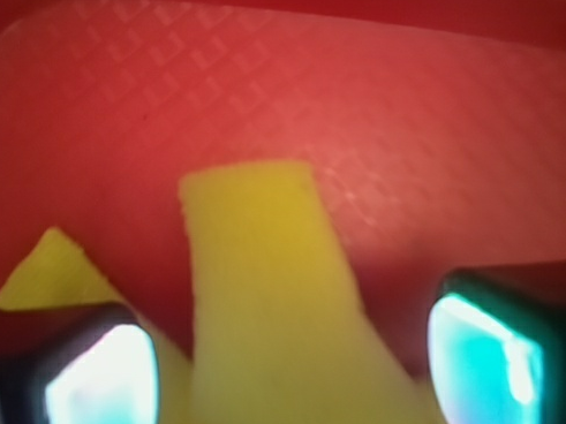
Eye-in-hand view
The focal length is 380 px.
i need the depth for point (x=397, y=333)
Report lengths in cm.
~10.7 centimeters.

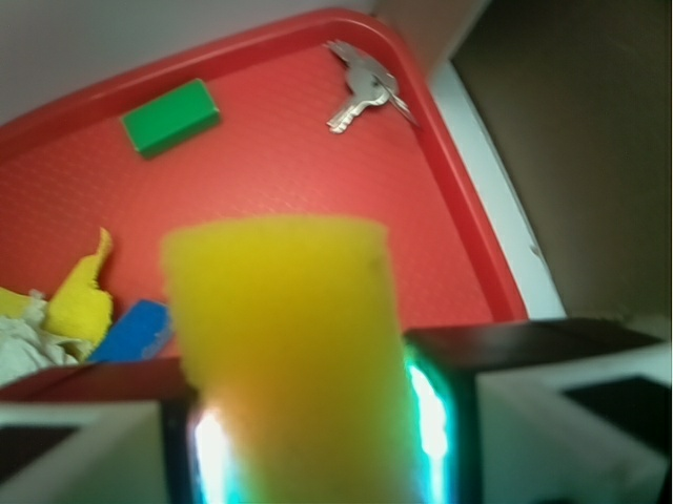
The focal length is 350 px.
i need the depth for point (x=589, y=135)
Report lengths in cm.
~19.4 centimeters.

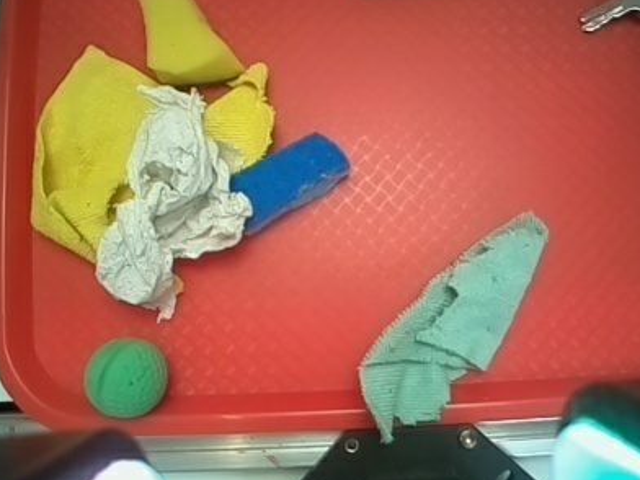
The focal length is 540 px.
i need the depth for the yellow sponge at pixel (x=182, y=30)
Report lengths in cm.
~31.2 centimeters.

